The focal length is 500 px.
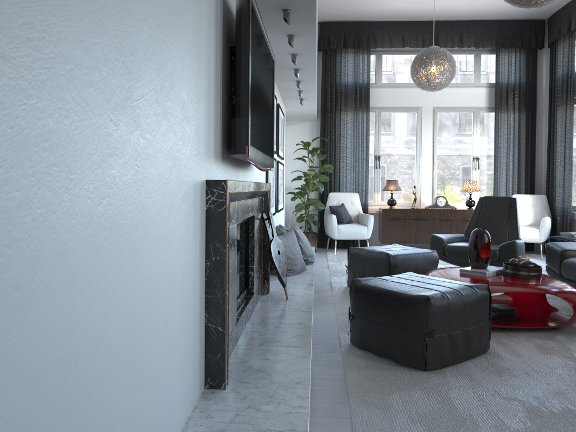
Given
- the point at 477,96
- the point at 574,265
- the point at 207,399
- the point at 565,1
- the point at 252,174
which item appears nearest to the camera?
the point at 207,399

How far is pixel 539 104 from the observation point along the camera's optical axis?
23.6ft

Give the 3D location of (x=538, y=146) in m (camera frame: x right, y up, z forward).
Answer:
(3.62, 0.72, 7.21)

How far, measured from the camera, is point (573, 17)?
243 inches

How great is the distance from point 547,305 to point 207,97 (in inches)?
120

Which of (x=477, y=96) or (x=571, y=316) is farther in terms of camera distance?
(x=477, y=96)

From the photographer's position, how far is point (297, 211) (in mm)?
6600

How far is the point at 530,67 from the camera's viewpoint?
7.12 metres

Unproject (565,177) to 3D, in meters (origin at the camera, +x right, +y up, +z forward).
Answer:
(3.61, 0.24, 6.47)

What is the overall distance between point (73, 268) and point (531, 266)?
10.3 ft

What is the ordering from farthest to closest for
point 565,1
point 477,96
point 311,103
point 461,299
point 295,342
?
point 477,96 > point 565,1 > point 311,103 > point 461,299 > point 295,342

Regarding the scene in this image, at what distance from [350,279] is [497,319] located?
4.33 ft

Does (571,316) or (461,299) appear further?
(571,316)

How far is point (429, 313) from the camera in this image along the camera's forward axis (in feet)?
7.91

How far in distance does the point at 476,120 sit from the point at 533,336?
15.9 feet

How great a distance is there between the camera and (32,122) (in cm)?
70

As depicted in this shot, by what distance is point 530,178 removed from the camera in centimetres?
714

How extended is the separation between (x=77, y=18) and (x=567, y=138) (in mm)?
6850

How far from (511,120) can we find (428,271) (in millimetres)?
3986

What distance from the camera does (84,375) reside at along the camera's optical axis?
87 cm

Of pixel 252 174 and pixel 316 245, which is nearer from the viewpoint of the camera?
pixel 252 174

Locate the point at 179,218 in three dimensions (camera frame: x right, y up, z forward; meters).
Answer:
(-0.32, -0.07, 1.46)

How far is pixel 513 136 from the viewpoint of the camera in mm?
7116
